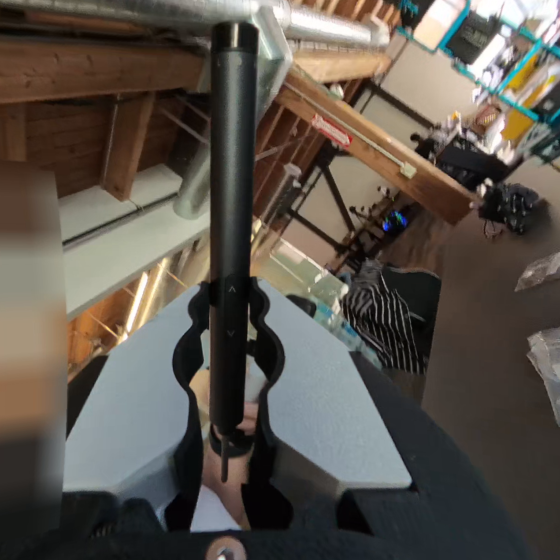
Prompt: What distance separates the dark table at pixel [495, 302] from the camera? Round it. Spell it out.
Response: forty-four centimetres

Prompt: What distance separates the black pen-shaped electric screwdriver at pixel [232, 164] from the camera? Round it. Spell it out.
Response: twelve centimetres

Prompt: What distance separates point [272, 481] from the camera? Round it. Spell it out.
Response: seven centimetres

Prompt: What distance separates point [180, 57] from the camera? Round it. Spell it out.
Response: two hundred sixty-two centimetres

